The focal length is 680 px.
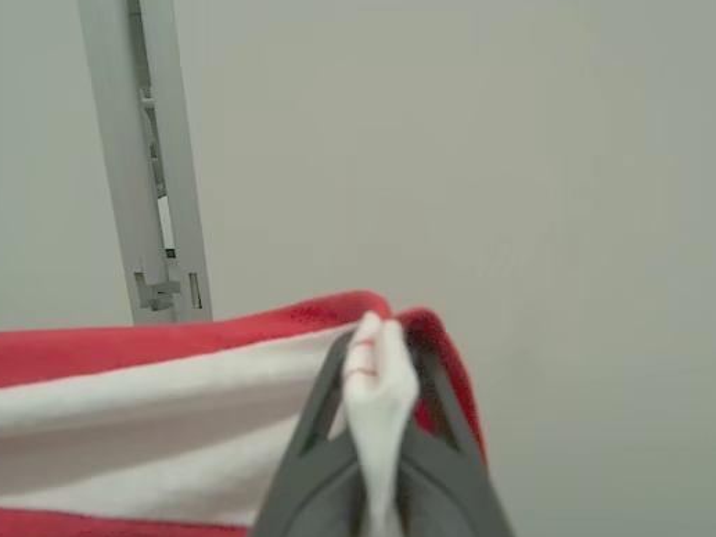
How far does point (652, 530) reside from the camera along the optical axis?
0.64 m

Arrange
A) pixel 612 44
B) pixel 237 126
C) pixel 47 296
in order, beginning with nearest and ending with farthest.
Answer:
pixel 612 44, pixel 237 126, pixel 47 296

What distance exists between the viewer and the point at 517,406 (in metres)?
0.63

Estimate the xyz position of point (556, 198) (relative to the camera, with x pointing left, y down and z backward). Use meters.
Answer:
(-0.165, -0.057, -0.574)

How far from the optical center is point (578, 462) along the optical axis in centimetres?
63.4

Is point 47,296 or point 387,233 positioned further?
point 47,296

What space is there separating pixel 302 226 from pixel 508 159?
186 millimetres

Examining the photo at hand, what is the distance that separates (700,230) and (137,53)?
49.8 cm

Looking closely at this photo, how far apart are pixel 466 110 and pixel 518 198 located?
3.37 inches

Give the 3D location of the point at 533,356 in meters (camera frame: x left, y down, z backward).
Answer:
(-0.158, 0.080, -0.613)

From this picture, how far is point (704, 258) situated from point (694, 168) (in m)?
0.08

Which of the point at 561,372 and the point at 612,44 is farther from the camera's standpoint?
the point at 561,372

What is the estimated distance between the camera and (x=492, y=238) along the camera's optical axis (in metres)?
0.59

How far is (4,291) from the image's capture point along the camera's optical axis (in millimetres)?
676

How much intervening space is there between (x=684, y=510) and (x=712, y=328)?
0.597ft

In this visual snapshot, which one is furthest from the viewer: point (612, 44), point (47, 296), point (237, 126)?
point (47, 296)

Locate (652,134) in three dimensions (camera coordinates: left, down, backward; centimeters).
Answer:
(-23.5, -10.6, -55.0)

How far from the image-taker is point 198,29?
58.4 centimetres

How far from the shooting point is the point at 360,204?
0.60 metres

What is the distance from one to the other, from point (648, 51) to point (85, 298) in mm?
545

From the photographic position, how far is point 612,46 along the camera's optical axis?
1.767 feet

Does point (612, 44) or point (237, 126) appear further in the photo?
point (237, 126)

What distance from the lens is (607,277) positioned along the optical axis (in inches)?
23.00
